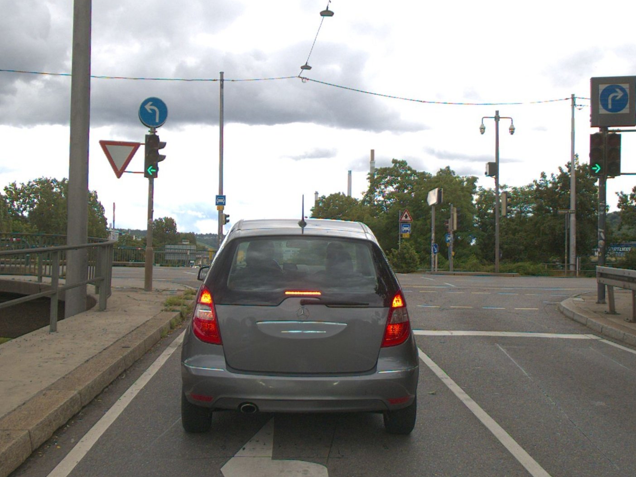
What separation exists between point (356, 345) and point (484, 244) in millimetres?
51782

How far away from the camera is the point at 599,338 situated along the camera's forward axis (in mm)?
11054

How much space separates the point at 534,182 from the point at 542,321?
40214mm

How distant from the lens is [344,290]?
554 centimetres

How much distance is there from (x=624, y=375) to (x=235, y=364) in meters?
4.90

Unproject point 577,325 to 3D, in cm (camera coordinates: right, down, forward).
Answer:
(451, 143, 1277)

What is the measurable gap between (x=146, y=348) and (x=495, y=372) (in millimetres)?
3961

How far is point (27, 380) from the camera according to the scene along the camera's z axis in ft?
20.4

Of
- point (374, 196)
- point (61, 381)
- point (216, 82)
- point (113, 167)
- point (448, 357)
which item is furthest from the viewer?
point (374, 196)

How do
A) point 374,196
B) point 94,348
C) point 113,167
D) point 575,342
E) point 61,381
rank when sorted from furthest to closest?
point 374,196, point 113,167, point 575,342, point 94,348, point 61,381

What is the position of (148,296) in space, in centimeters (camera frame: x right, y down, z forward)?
(-329, 107, 1419)

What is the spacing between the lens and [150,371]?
24.9 ft

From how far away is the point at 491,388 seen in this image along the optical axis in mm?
7300

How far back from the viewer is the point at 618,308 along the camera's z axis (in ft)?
45.5

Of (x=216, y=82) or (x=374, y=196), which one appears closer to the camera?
(x=216, y=82)

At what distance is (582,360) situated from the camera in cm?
893

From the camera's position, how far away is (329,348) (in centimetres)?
508

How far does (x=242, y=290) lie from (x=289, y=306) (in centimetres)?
39

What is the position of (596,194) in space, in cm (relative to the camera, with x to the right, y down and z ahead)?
(1871, -285, 4928)

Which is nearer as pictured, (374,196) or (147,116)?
(147,116)

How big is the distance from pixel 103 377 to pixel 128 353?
3.53 ft

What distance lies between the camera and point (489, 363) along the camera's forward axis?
338 inches
